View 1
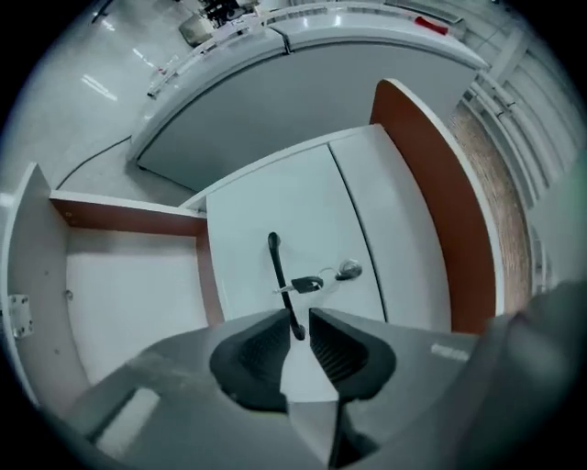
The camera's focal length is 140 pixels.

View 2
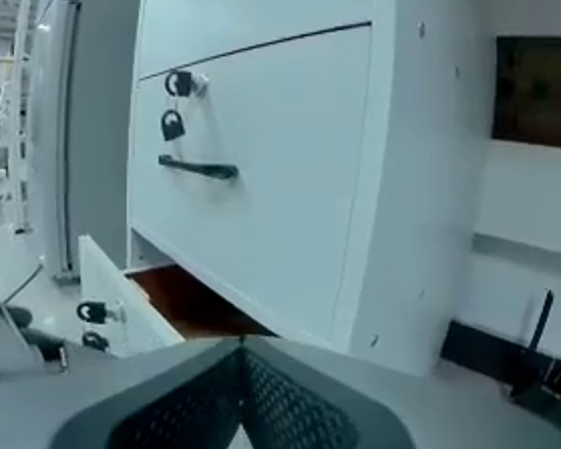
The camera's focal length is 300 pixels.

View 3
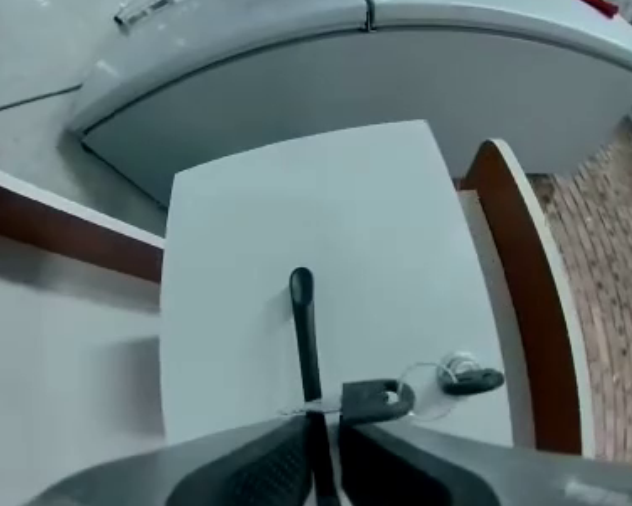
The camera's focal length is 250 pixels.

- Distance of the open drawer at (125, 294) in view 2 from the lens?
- around 8.5 in
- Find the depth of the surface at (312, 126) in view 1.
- around 17.9 in
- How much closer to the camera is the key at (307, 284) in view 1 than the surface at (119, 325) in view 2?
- 4.6 in
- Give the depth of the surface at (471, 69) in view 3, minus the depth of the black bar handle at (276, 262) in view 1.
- 11.3 in
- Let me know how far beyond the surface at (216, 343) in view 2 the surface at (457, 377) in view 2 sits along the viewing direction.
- around 16.5 in
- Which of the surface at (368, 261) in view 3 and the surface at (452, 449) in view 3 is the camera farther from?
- the surface at (368, 261) in view 3
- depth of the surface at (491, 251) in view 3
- around 8.3 in
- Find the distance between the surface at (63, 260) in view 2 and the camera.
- around 23.4 in
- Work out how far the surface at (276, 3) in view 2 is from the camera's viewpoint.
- around 6.3 in
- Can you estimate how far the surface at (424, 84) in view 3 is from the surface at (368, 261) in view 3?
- around 20.7 in
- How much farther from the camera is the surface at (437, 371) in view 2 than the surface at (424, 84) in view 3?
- 3.1 in
